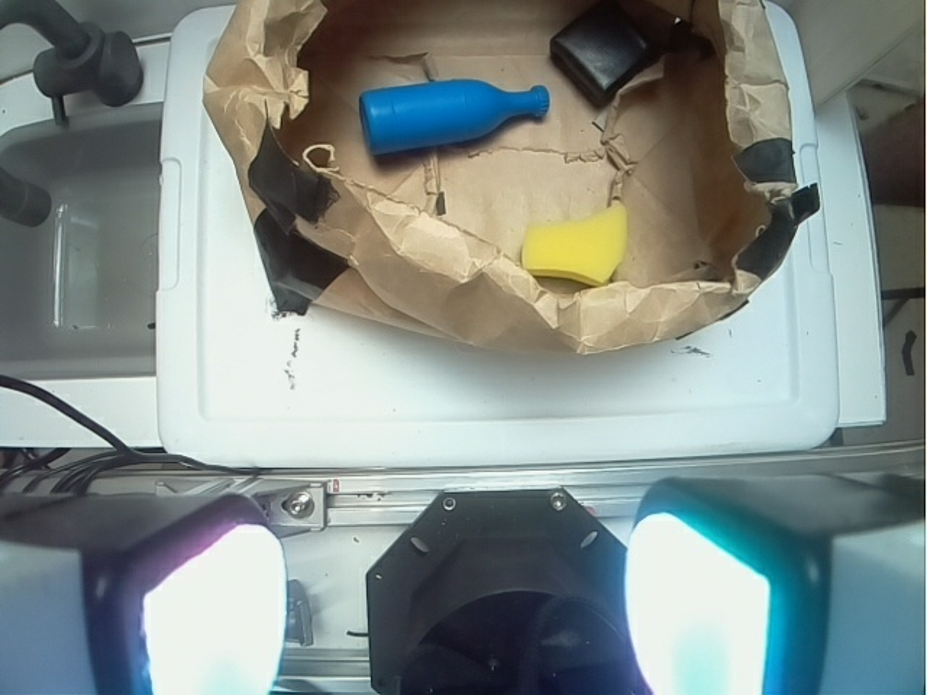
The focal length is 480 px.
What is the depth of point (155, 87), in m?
0.303
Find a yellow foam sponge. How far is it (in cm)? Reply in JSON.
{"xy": [577, 246], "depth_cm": 25.5}
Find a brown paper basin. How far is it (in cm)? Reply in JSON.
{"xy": [435, 246], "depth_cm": 16.8}
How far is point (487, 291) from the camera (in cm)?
16.8
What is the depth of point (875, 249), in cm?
27.8
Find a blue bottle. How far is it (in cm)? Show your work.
Pixel: (451, 115)
Endpoints: (451, 80), (460, 144)
Span in pixels = √((460 − 451)² + (144 − 80)²) = 65 px
True span ≈ 3.5 cm
Distance from the camera = focal length × true span / span in pixels = 480 × 3.5 / 65 = 25.8 cm
